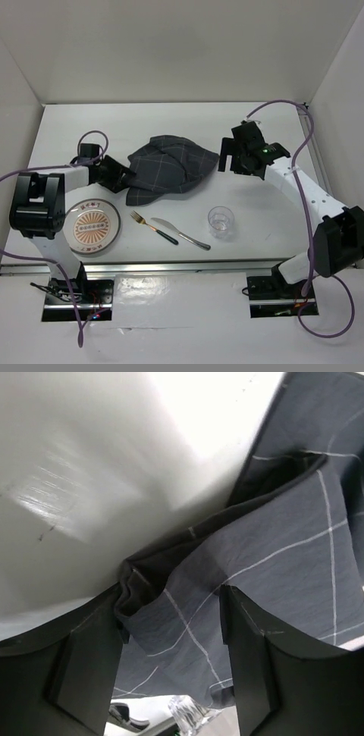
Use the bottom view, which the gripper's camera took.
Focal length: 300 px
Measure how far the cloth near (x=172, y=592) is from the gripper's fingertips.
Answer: 1.6 centimetres.
